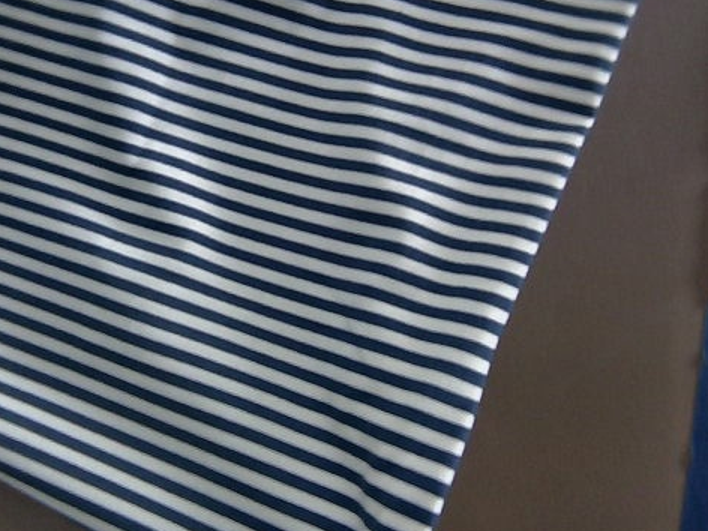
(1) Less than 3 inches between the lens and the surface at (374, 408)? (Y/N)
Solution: N
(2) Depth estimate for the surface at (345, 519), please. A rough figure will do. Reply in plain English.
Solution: The surface at (345, 519) sits 8 inches from the camera.
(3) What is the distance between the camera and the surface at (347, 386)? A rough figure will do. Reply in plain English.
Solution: The picture puts the surface at (347, 386) at a depth of 8 inches.
